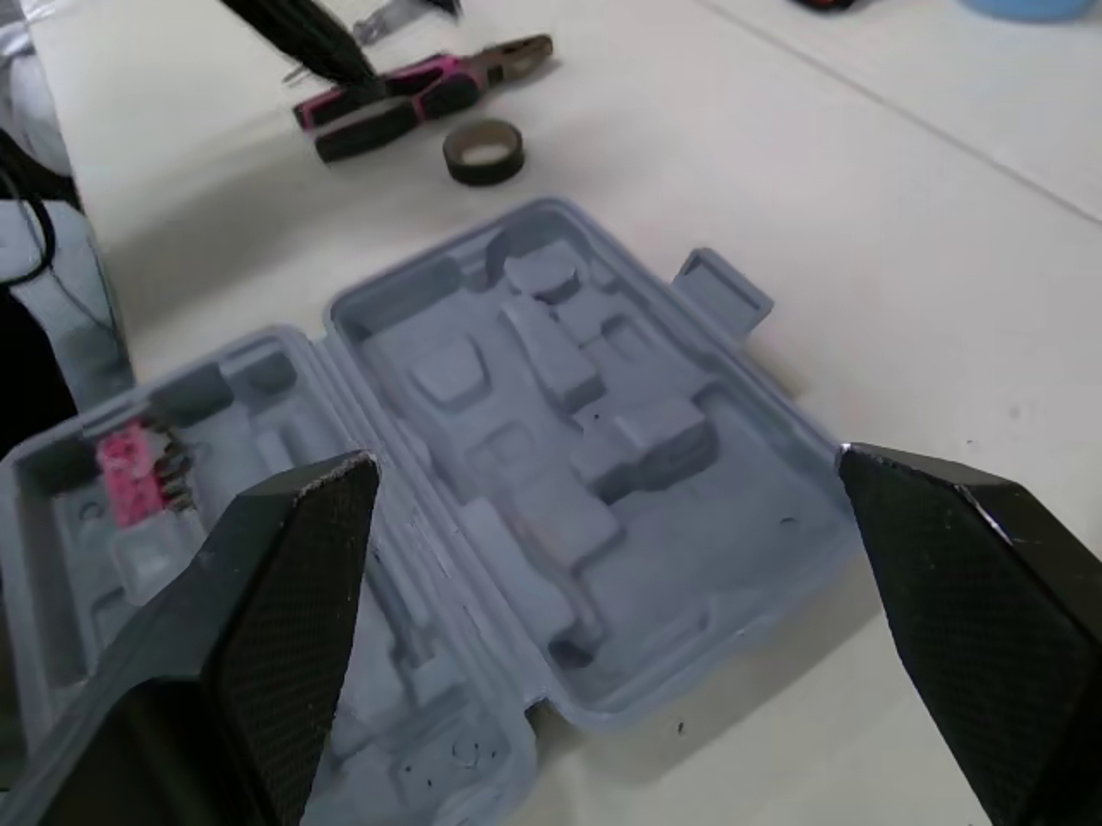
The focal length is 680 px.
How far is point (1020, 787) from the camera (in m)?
0.065
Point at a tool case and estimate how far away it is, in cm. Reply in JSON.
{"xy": [610, 503], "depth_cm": 22.6}
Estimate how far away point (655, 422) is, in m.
0.233
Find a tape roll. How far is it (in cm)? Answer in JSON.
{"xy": [495, 141], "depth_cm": 35.8}
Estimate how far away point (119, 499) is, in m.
0.240
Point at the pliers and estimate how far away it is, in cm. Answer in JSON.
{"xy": [438, 86], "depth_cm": 37.2}
